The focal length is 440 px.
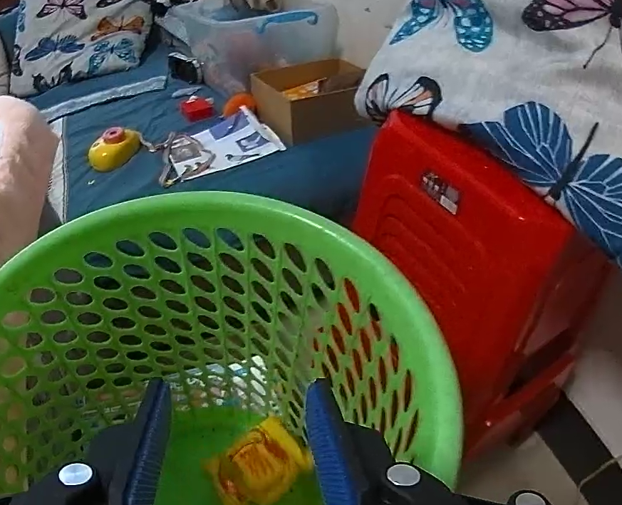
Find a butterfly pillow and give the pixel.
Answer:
[591, 19]

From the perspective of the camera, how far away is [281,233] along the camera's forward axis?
279 mm

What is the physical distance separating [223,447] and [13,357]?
0.220 meters

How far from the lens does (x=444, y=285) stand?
0.479m

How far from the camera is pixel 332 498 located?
83mm

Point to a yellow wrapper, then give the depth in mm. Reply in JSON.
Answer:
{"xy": [259, 458], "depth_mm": 343}

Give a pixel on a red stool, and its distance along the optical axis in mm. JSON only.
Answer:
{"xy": [470, 253], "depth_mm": 433}

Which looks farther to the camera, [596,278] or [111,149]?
[111,149]

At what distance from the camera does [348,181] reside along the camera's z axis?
2.860ft

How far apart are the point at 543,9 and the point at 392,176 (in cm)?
27.2

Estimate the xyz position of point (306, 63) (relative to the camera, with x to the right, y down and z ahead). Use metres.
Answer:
(0.003, -0.490, 1.067)

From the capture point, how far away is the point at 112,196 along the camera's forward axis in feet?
2.667

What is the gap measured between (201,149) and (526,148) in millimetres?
725

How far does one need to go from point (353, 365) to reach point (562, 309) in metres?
0.342

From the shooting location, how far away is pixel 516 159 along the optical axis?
385mm

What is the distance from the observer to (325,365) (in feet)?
1.010

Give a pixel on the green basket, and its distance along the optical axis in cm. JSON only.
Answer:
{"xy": [63, 276], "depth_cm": 25.5}

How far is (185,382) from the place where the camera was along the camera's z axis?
0.370 metres

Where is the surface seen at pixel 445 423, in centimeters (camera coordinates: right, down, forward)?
(6.1, 7.2, 17.4)

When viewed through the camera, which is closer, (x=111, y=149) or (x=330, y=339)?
(x=330, y=339)

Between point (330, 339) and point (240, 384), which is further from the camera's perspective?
point (240, 384)
